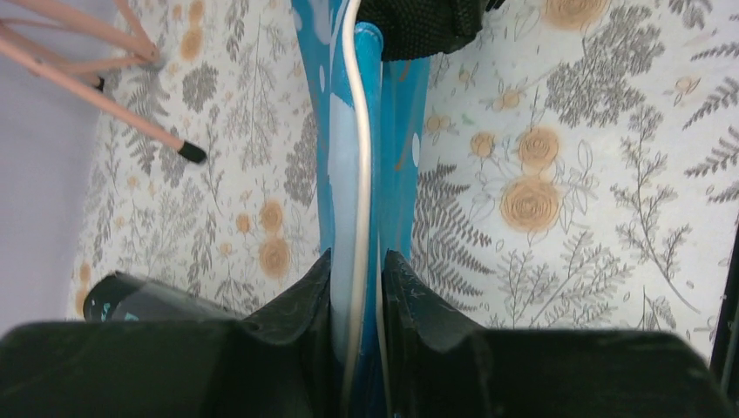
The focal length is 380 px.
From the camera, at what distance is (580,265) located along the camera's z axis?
0.822ft

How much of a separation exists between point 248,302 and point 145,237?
0.19 meters

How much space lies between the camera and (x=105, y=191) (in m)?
0.52

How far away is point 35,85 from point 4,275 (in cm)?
25.4

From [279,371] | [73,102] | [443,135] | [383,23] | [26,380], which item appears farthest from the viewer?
[73,102]

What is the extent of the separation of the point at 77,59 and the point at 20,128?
121 mm

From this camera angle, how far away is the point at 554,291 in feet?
0.84

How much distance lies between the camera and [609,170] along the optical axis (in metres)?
0.25

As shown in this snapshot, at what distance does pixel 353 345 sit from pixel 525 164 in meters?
0.23

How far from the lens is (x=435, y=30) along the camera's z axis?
10.4cm

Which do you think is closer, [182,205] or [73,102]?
[182,205]

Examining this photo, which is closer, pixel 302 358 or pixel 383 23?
pixel 302 358

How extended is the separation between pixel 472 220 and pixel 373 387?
0.688 ft

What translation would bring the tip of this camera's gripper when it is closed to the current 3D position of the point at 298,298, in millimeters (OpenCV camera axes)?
(-16, 3, -54)

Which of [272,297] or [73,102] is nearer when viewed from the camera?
[272,297]

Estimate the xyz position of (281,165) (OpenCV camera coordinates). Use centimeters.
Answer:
(-9.0, -4.8, 37.4)

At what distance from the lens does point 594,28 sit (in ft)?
0.84

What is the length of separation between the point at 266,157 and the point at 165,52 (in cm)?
23.2

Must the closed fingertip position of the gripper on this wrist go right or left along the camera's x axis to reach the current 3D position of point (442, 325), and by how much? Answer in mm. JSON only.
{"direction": "right", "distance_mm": 17}

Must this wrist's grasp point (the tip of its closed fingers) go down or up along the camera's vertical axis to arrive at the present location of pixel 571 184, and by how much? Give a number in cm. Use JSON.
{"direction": "up", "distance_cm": 3.9}

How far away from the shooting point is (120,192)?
0.50m

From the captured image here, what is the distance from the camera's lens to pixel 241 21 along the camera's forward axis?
0.41m

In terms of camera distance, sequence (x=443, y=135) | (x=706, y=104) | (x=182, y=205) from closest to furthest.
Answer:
(x=706, y=104) < (x=443, y=135) < (x=182, y=205)

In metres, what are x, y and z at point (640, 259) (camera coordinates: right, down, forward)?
(0.171, 0.029, 0.236)

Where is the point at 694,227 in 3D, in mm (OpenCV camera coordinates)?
(196, 9, 225)

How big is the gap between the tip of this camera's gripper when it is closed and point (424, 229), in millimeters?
159

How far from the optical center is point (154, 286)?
16.33 inches
